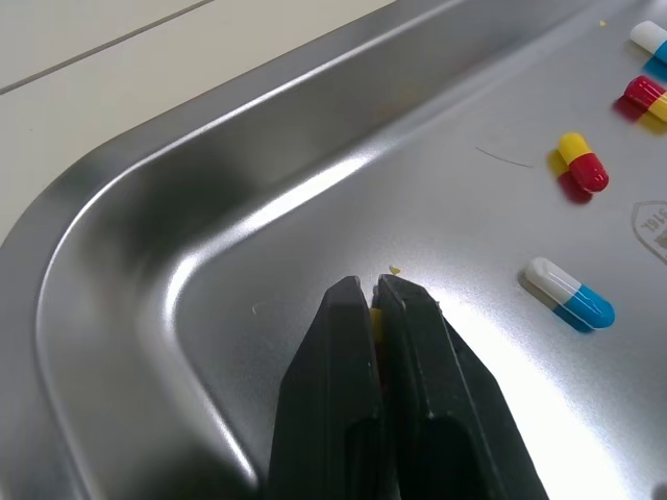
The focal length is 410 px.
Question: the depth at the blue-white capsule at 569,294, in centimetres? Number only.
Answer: 10.2

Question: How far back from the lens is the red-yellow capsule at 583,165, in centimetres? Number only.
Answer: 12.1

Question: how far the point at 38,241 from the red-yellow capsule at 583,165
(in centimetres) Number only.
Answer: 14.3

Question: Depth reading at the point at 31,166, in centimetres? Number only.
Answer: 12.3

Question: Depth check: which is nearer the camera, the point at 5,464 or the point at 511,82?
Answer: point at 5,464

